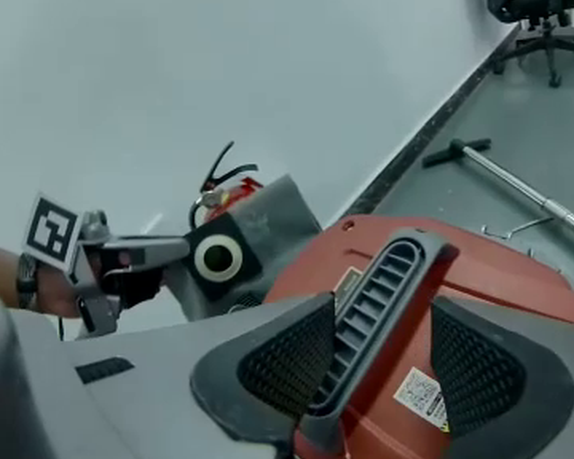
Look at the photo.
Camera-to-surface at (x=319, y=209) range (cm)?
69.5
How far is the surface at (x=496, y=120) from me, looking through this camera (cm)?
63.0
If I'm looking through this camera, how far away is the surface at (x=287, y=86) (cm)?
52.4
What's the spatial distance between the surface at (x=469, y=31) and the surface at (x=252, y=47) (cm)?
108.6
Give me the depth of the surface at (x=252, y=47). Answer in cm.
45.7
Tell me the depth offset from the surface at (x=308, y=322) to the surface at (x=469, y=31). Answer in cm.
56.2
